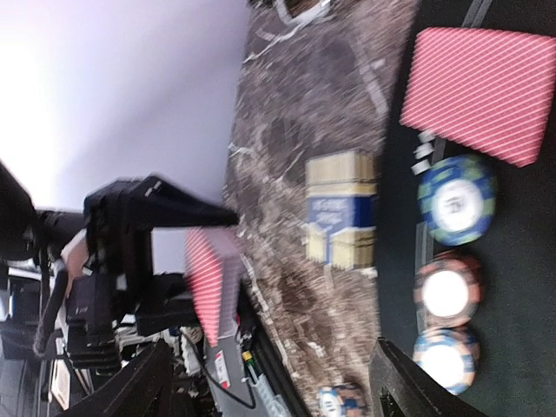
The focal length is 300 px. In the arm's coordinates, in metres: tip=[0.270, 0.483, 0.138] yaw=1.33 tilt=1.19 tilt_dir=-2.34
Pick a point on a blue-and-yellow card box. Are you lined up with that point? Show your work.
Blue-and-yellow card box: at (340, 178)
Going straight down, the gripper lands at: (448, 304)
Offset right in the picture ≈ -0.093 m
Offset up in the picture ≈ 0.081 m
Picture right, in the arm's axes = (cos(yaw), sin(yaw)) = (cos(1.33), sin(1.33)) = (0.238, 0.971)
Picture up, in the arm's axes = (-sin(yaw), cos(yaw)) = (-0.971, 0.238)
Move = offset right × picture right + offset up × picture up = -0.093 × (0.238, 0.971) + 0.081 × (-0.971, 0.238) = (-0.101, -0.071) m
Goal = tip + move = (0.270, 0.483) + (-0.101, -0.071) = (0.169, 0.412) m
Distance to move = √((-0.101)² + (-0.071)²) = 0.123 m
Lined up (within 0.02 m)? 0.123 ≥ 0.02, so no
